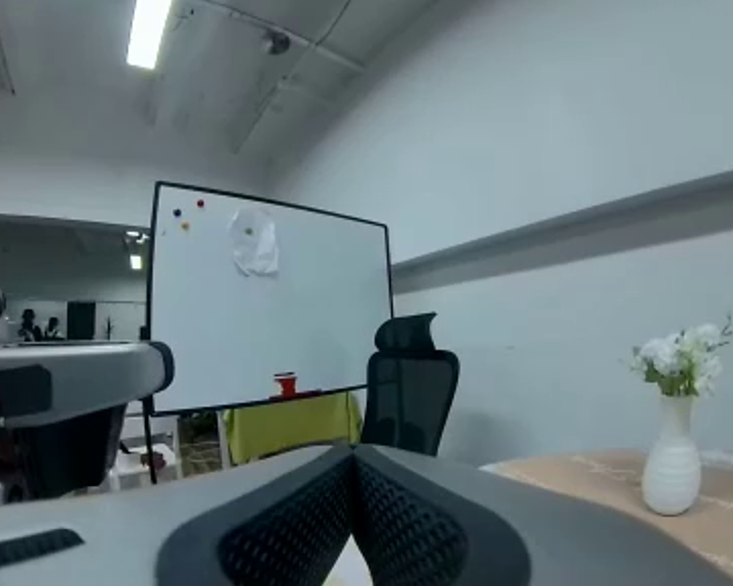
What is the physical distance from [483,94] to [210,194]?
1366 mm

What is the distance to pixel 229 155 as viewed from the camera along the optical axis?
2.965 m

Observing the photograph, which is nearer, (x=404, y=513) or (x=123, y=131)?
(x=404, y=513)

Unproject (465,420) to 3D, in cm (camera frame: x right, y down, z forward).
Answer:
(51.9, 66.6, 149.4)

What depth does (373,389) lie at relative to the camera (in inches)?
53.34

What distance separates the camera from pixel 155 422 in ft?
4.331

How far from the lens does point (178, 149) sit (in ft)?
8.596

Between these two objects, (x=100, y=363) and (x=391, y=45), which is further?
(x=391, y=45)

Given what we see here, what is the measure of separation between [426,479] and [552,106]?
4.908 feet

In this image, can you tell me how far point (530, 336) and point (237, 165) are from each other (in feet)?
10.384

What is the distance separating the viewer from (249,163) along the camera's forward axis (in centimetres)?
310.4

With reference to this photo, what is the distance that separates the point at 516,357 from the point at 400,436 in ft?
2.104

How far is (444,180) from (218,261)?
114.7 cm

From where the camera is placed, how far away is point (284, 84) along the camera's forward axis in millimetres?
2155

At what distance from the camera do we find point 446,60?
1.492 meters

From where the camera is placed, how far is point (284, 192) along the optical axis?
2.978m

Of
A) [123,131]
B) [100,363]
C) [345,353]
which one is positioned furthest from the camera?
[123,131]

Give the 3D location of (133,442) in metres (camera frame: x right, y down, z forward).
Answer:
(-1.262, 0.807, 1.316)

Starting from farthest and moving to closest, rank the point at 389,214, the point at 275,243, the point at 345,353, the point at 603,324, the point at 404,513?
the point at 389,214
the point at 345,353
the point at 275,243
the point at 603,324
the point at 404,513

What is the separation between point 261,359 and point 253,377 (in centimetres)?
8.3

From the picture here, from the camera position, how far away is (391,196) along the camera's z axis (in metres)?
1.800

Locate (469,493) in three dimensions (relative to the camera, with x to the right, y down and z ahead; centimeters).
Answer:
(2.8, 5.3, 7.1)

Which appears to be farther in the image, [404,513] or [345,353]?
[345,353]
